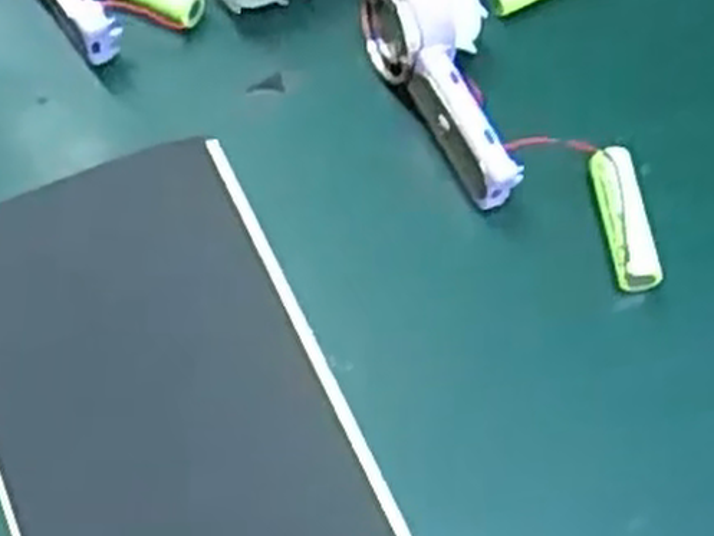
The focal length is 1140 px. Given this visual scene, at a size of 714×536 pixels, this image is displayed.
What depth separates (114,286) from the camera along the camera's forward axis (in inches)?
15.05

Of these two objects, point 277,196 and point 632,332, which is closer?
point 632,332

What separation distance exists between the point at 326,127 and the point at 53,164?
0.101 m

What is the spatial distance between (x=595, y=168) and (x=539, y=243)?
0.032 meters

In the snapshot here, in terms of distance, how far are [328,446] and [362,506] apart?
2.2cm

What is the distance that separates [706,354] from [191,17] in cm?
22.9

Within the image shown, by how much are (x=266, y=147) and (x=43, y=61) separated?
0.096 meters

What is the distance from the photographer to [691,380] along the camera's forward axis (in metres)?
0.369

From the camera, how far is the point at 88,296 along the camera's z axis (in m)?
0.380

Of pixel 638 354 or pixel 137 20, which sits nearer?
pixel 638 354

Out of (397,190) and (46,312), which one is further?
(397,190)

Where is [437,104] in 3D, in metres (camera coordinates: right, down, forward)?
(0.028, -0.058, 0.403)

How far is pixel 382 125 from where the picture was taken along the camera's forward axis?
1.384ft

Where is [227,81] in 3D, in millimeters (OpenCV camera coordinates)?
(-49, -71, 436)

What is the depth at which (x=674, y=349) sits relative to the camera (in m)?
0.375

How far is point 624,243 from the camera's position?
0.379 m

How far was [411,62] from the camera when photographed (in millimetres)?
406

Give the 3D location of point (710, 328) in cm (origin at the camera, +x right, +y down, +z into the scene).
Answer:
(11.7, 2.0, 37.7)

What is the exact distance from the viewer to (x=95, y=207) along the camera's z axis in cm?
39.6

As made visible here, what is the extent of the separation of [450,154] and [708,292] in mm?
100

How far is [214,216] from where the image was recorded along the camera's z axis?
395 millimetres
